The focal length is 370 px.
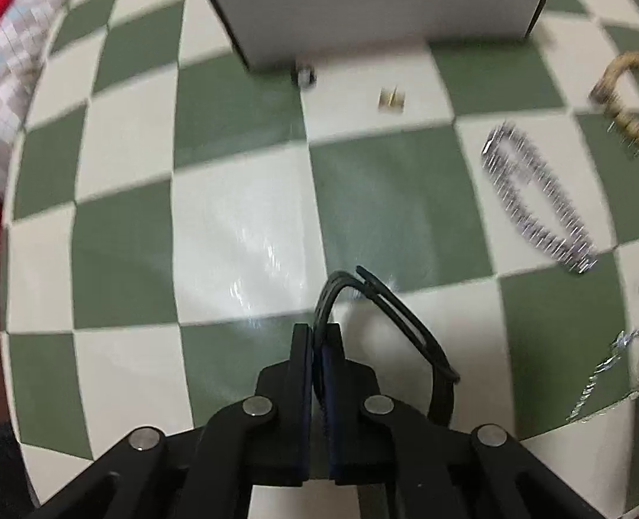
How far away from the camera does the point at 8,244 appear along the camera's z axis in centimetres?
19.8

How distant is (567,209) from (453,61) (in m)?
0.104

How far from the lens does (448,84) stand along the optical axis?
17.3 cm

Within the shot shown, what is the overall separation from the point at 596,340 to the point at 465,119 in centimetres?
13.5

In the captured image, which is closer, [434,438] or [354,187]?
[434,438]

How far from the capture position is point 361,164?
172mm

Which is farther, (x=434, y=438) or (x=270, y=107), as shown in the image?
(x=270, y=107)

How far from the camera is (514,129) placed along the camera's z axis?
0.164m

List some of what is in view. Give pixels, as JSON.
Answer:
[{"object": "black bangle", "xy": [403, 327]}]

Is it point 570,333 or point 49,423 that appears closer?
point 570,333

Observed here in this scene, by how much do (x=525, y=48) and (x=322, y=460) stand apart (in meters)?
0.257

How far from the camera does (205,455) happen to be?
0.063m

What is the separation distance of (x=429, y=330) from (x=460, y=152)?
8.8 cm

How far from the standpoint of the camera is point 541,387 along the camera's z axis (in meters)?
0.143

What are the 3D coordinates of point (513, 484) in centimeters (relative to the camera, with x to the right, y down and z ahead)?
(3.7, 4.4, 5.3)

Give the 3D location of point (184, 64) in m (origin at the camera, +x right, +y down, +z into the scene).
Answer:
(-0.087, -0.125, 0.199)

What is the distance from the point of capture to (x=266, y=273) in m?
0.169

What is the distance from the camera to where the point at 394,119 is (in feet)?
0.569
